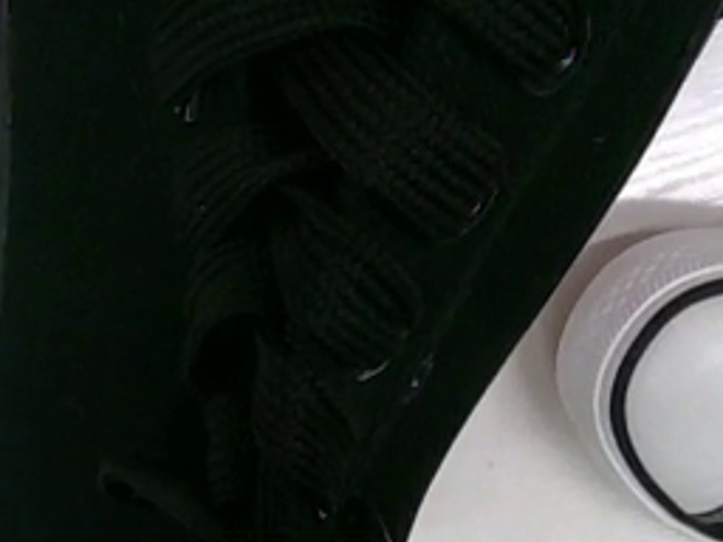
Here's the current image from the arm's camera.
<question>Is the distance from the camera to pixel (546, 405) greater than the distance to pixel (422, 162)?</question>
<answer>Yes</answer>
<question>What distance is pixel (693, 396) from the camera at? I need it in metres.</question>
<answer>Roughly 0.275 m</answer>
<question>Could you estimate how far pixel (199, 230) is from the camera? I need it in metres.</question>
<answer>Roughly 0.127 m</answer>
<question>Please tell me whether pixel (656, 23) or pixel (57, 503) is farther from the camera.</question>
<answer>Pixel (57, 503)</answer>
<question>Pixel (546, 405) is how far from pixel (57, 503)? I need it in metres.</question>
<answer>Roughly 0.194 m</answer>
